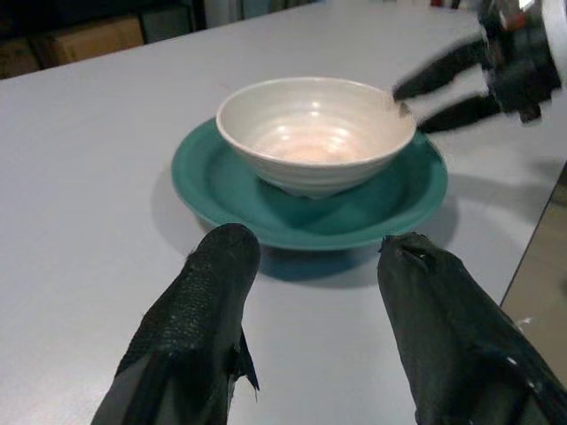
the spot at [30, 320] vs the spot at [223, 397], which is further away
That's the spot at [30, 320].
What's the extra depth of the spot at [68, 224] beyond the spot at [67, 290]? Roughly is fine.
About 5 cm further away.
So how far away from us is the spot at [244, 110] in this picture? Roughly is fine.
It's 30 cm away.
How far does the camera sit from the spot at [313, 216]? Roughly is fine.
I'd say 27 cm.
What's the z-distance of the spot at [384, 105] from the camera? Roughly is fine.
Depth: 29 cm.
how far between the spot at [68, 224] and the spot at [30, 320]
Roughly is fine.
It's about 9 cm.
